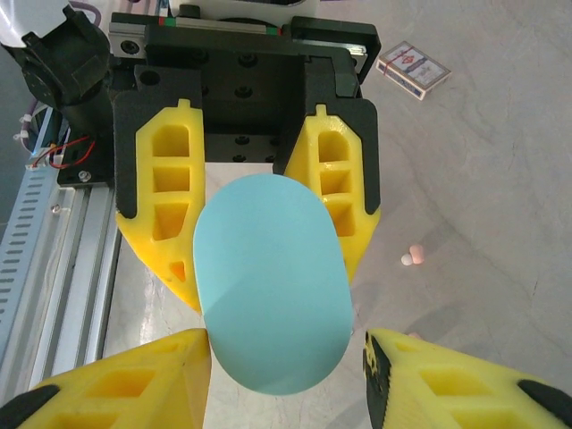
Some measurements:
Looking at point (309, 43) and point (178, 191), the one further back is point (309, 43).
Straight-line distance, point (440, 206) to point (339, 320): 0.366 metres.
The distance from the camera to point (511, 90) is 0.501 metres.
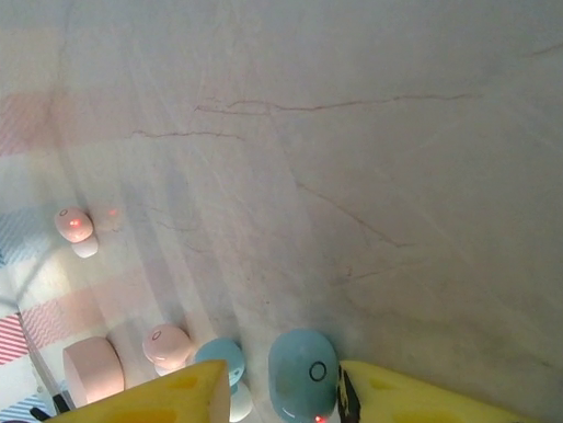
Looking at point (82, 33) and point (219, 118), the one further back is point (82, 33).
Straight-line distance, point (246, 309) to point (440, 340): 0.062 metres.
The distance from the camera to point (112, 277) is 0.219 metres.
